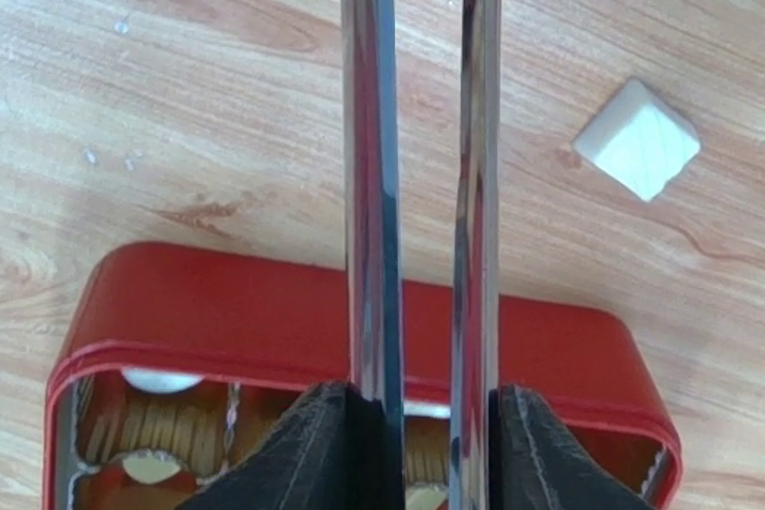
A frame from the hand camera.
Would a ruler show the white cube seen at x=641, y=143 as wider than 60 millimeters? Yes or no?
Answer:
no
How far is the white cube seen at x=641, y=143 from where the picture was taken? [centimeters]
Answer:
26.9
